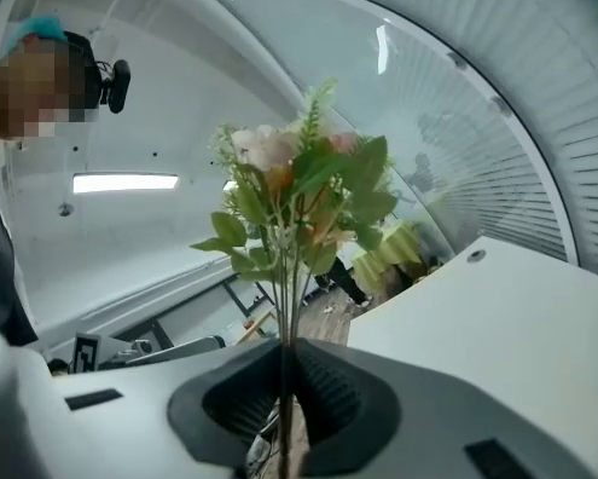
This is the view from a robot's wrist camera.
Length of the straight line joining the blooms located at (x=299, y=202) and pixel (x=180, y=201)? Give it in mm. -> I get 3394 millimeters.
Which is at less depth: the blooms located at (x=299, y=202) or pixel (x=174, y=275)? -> Looks like the blooms located at (x=299, y=202).
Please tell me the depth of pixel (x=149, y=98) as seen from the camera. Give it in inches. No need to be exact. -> It's roughly 49 inches from the lens.
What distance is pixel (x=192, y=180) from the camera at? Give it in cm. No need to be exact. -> Somewhere near 267 centimeters.
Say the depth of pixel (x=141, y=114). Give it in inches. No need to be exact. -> I'd say 52 inches.
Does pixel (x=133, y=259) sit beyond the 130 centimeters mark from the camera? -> yes
